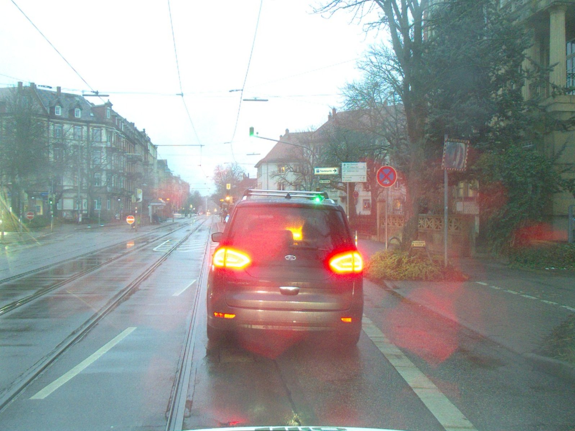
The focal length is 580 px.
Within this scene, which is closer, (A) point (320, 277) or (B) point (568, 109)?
(A) point (320, 277)

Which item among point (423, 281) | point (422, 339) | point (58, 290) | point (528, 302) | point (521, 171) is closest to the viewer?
point (422, 339)

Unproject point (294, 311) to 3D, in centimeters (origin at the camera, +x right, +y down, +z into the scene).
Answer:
(7, 96, 611)

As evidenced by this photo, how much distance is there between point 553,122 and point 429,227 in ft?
19.6

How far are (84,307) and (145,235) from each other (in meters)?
37.8

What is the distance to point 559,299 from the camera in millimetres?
10533

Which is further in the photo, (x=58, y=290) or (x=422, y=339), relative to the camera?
(x=58, y=290)

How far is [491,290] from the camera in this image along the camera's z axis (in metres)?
12.0

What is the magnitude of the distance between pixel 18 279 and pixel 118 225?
109ft

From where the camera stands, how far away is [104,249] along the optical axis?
149 feet

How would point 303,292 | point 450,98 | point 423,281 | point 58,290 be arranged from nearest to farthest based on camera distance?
point 303,292, point 58,290, point 423,281, point 450,98

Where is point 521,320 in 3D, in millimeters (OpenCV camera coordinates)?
(3519, 1502, 8857)

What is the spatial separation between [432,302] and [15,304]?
24.5 ft

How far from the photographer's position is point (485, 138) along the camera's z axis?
65.8ft

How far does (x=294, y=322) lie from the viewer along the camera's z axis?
6035 millimetres

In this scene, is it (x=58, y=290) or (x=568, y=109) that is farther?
(x=568, y=109)

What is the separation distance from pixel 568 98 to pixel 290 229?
64.1 feet

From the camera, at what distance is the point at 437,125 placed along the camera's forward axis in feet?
63.8

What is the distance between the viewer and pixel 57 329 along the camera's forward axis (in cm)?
750

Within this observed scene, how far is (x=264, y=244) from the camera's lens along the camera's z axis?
20.5 ft

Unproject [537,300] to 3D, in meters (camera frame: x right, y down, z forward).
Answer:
(4.48, 1.45, 10.56)

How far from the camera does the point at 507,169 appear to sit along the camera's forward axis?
650 inches

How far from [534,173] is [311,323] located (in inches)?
488
